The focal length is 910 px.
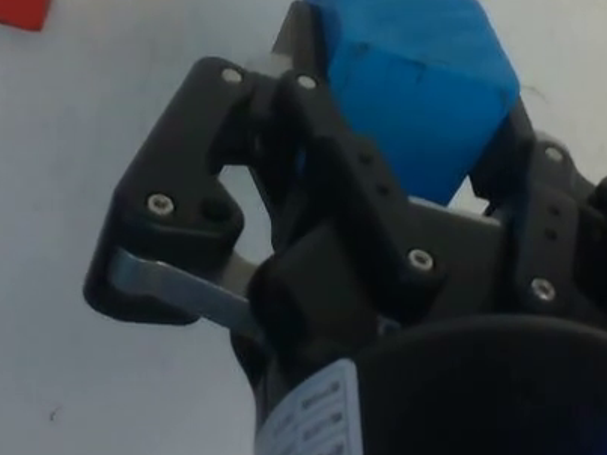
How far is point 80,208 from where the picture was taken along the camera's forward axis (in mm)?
470

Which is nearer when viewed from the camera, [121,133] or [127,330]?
[121,133]

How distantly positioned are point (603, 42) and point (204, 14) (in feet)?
0.62

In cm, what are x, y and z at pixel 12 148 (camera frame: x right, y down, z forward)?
(-14.2, -3.9, 44.6)

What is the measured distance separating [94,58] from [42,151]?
58 millimetres

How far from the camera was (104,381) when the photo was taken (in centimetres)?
54.7

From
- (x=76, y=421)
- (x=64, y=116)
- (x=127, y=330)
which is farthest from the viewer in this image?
(x=76, y=421)

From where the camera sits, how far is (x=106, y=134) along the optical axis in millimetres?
446

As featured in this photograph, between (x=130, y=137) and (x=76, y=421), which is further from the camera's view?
(x=76, y=421)

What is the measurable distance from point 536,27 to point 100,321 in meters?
0.28

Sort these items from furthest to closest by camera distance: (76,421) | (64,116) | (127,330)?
(76,421) > (127,330) > (64,116)

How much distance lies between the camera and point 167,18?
41.3cm

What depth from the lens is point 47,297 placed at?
0.50m

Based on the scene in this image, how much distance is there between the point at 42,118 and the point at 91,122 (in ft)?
0.07

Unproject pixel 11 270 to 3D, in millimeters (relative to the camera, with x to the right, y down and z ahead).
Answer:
(-157, 23, 490)

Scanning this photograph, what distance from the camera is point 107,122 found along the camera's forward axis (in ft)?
1.45

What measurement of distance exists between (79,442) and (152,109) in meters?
0.24

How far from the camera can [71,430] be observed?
57.0 centimetres

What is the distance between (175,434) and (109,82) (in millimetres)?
251

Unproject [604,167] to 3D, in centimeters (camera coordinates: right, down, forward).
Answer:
(15.8, -3.1, 48.6)

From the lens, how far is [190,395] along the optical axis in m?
0.56

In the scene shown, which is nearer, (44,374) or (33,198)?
(33,198)

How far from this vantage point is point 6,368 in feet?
1.75
